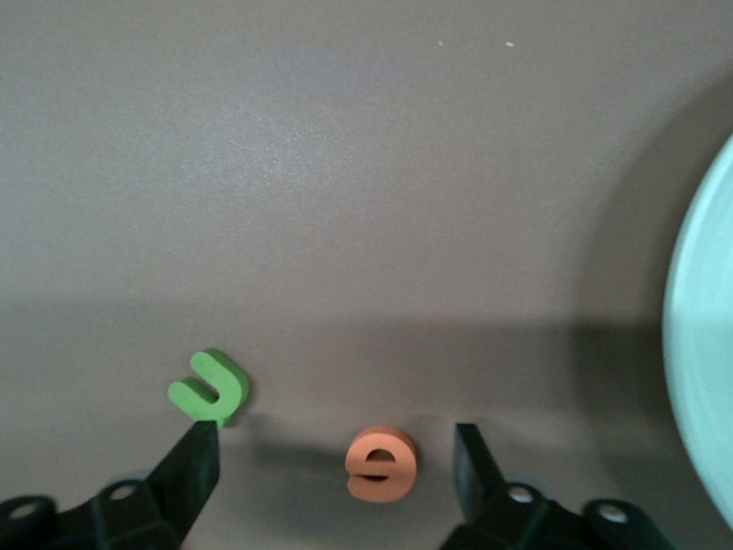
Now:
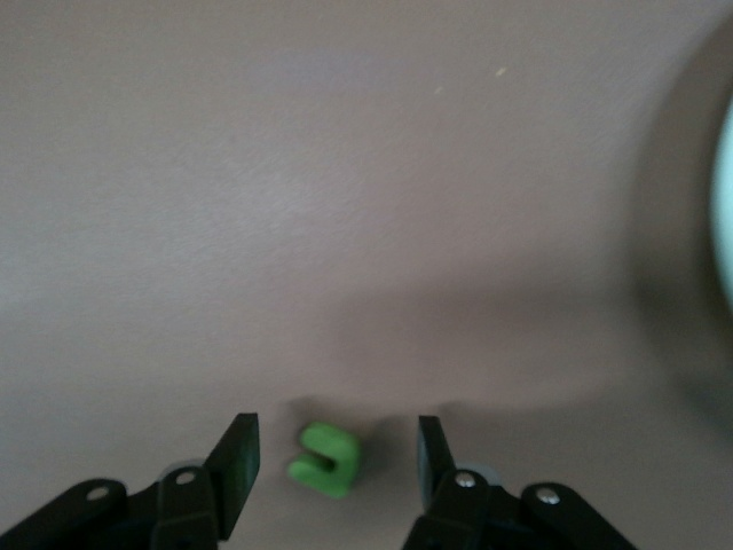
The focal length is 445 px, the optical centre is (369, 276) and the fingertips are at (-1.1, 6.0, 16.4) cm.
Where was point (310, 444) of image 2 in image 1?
[199, 370]
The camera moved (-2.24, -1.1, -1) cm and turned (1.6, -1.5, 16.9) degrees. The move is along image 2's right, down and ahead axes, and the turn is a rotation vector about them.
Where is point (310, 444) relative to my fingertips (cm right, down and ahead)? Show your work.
In image 1: (199, 370)
Lens distortion: small
Corrected for the turn = (199, 370) rotated by (-1.6, 1.5, -16.9) degrees = (247, 426)
Parallax in x = 247 - 310 = -63 px
Pixels from centre = 247 - 369 = -122 px
Depth = (focal length * move right - pixels from centre * move ahead) / parallax = (445 * (-2.24) - (-122) * (-1)) / (-63) = (-996.8 - 122) / (-63) = -1118.8 / (-63) = 17.8 cm
Right of the camera = (x - centre x) * depth / focal length = (310 - 369) * 17.8 / 445 = -2.4 cm
Down from the camera = (y - centre y) * depth / focal length = (444 - 276) * 17.8 / 445 = 6.7 cm
Offset = (right, down, depth) - fingertips = (-2.4, 6.7, 17.8) - (-1.1, 6.0, 16.4) = (-1.3, 0.7, 1.4) cm
If I closed now, would that point be between the fingertips? maybe
